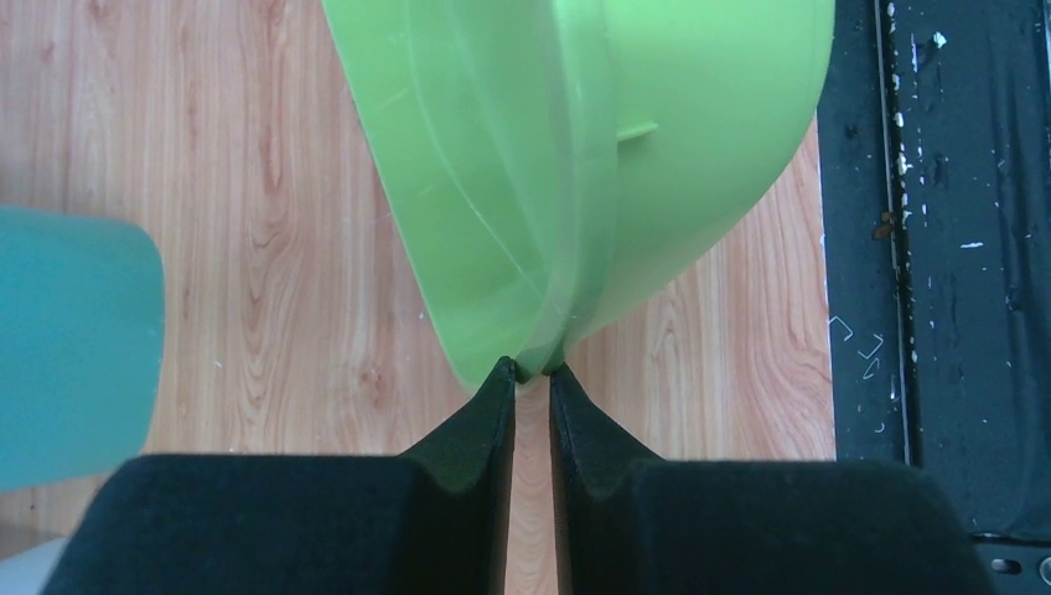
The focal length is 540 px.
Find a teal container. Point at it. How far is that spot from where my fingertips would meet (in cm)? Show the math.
Where the fingertips would meet: pixel (532, 369), depth ≈ 14.9 cm
Teal container: pixel (82, 278), depth ≈ 36.3 cm
Forward = object depth - fingertip depth = 36.3 - 14.9 = 21.4 cm
Right of the fingertips ≈ -31.0 cm
Down from the fingertips ≈ -3.5 cm
Distance = sqrt(forward^2 + right^2 + down^2) = sqrt(21.4^2 + (-31.0)^2 + (-3.5)^2) = 37.8 cm
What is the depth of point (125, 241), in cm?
40.5
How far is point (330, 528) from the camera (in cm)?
3.1
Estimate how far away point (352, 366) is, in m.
0.360
